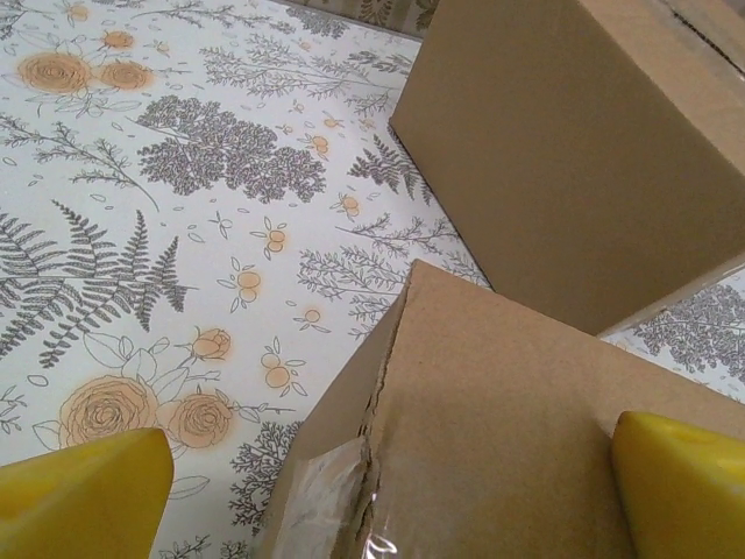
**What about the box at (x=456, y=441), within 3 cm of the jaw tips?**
yes

